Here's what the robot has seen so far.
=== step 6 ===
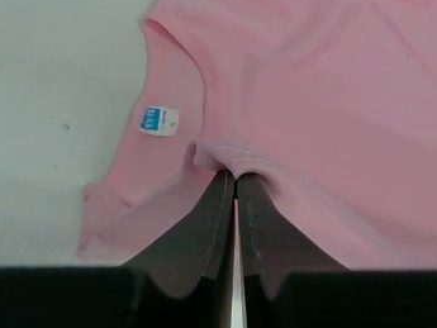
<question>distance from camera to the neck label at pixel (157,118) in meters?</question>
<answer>The distance between the lens and the neck label at pixel (157,118) is 0.40 meters.</answer>
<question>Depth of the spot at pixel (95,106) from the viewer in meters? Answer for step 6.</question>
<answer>From the look of it, the spot at pixel (95,106) is 0.39 meters from the camera.</answer>
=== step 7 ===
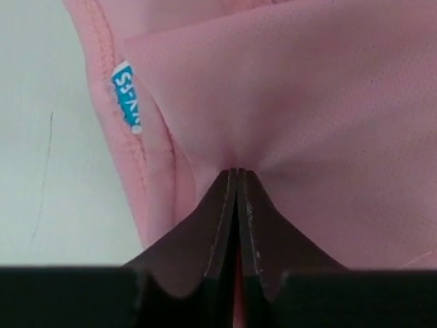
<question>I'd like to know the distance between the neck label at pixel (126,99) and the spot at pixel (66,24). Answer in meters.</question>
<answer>The distance from the neck label at pixel (126,99) to the spot at pixel (66,24) is 0.04 meters.</answer>
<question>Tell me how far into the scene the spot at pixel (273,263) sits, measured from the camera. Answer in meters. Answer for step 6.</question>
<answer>The spot at pixel (273,263) appears at a camera distance of 0.08 meters.</answer>
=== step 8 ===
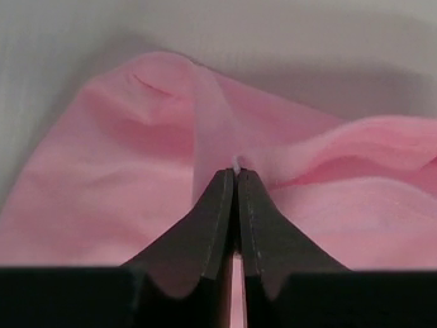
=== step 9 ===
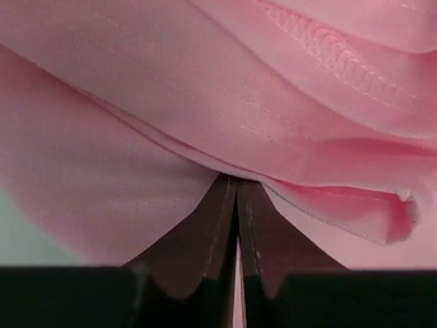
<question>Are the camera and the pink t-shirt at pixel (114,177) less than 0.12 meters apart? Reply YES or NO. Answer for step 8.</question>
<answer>NO</answer>
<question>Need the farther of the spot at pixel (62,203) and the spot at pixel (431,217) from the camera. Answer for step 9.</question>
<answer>Checking the spot at pixel (62,203) against the spot at pixel (431,217), the farther from the camera turns out to be the spot at pixel (431,217).</answer>
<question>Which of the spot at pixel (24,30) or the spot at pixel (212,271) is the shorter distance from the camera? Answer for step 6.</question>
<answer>From the camera's viewpoint, the closer of the spot at pixel (24,30) and the spot at pixel (212,271) is the spot at pixel (212,271).</answer>
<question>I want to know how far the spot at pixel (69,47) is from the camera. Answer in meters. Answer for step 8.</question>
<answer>The spot at pixel (69,47) is at a depth of 0.22 meters.</answer>
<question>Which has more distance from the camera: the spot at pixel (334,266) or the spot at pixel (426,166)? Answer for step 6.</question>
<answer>Of the spot at pixel (426,166) and the spot at pixel (334,266), the one with the larger depth is the spot at pixel (426,166).</answer>
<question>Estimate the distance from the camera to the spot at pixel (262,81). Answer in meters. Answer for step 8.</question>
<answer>The range from the camera to the spot at pixel (262,81) is 0.23 meters.</answer>
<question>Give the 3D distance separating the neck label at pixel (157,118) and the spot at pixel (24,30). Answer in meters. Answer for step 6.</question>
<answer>The actual distance between the neck label at pixel (157,118) and the spot at pixel (24,30) is close to 0.13 meters.</answer>
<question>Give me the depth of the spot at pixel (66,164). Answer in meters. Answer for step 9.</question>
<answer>Measured from the camera, the spot at pixel (66,164) is 0.14 meters away.</answer>
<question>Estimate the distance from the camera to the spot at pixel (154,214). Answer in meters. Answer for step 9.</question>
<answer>The distance between the lens and the spot at pixel (154,214) is 0.15 meters.</answer>
